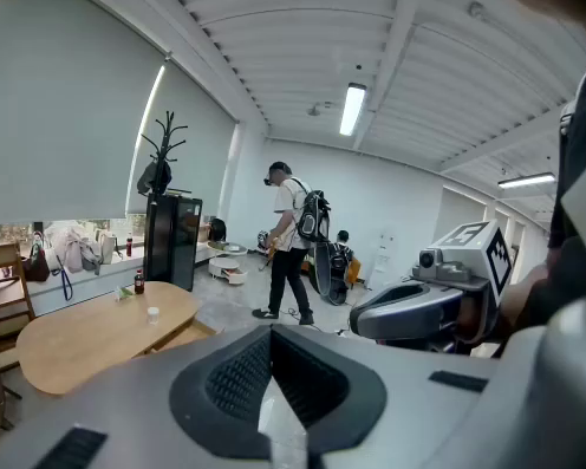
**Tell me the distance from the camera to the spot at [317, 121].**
roughly 3.01 meters

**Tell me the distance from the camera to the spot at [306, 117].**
roughly 2.95 meters

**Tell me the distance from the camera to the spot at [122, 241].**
roughly 1.43 meters

